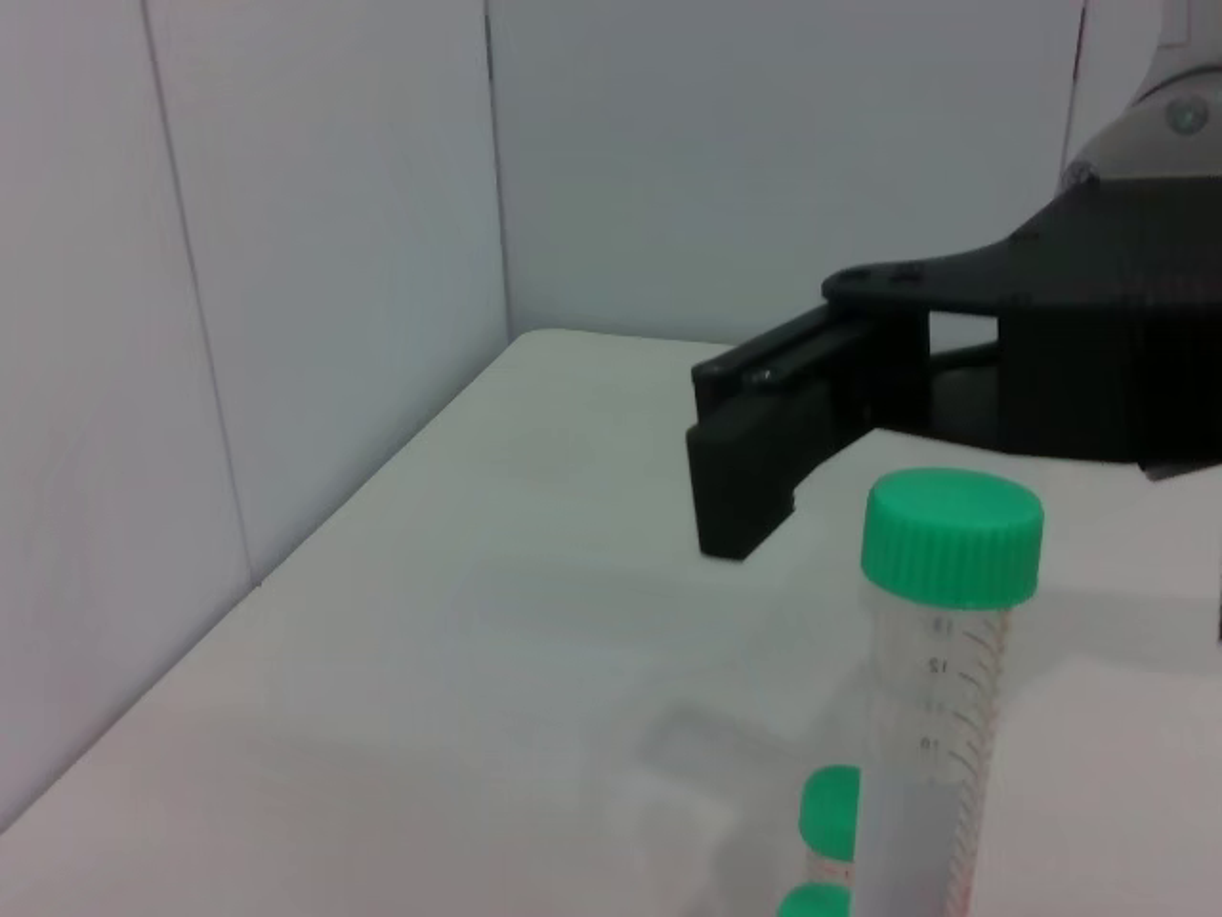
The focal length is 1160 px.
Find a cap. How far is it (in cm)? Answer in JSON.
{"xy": [833, 788], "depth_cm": 28.0}
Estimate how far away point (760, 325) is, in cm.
87.7
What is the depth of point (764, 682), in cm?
51.0
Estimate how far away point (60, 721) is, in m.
0.461
